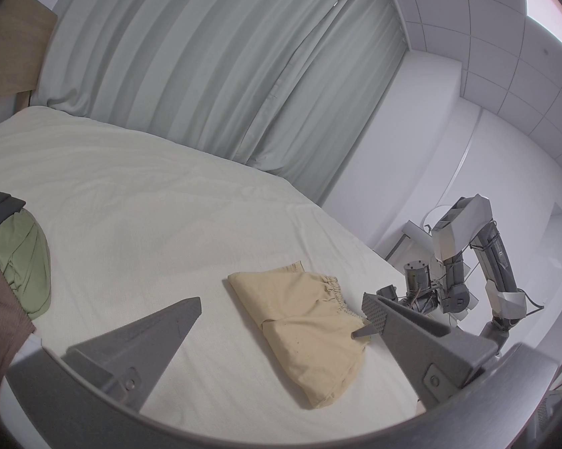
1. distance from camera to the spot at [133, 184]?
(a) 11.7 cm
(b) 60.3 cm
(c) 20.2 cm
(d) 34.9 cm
(d) 34.9 cm
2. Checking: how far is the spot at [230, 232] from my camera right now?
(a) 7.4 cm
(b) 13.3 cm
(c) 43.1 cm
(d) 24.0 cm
(c) 43.1 cm
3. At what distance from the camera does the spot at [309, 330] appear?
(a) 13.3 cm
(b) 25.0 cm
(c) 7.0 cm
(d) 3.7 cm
(b) 25.0 cm
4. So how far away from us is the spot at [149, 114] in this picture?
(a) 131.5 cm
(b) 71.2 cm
(b) 71.2 cm
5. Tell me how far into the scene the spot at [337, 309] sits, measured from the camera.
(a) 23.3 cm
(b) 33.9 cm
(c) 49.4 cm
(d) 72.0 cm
(b) 33.9 cm
